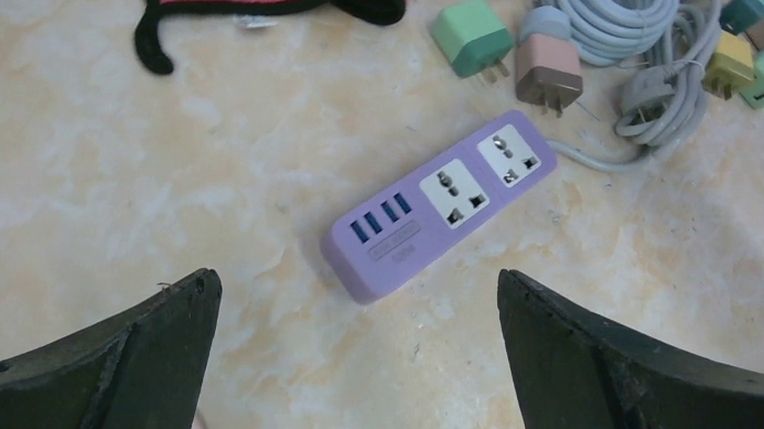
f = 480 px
Suppose we store range-from-camera for the socket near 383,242 and the yellow plug near 730,67. Which gets the minimum of the two ranges, the socket or the yellow plug near 730,67? Answer: The socket.
If the socket were moved halfway toward the yellow plug near 730,67, would it then be left of the yellow plug near 730,67 in the camera's view? Answer: Yes.
Which side of the green plug near 471,34, right or left in the camera view, faces away from the yellow plug near 730,67? Answer: Left.
If the yellow plug near 730,67 gets picked up only if it is not closer to the camera than the socket, does the yellow plug near 730,67 get picked up? Answer: Yes.
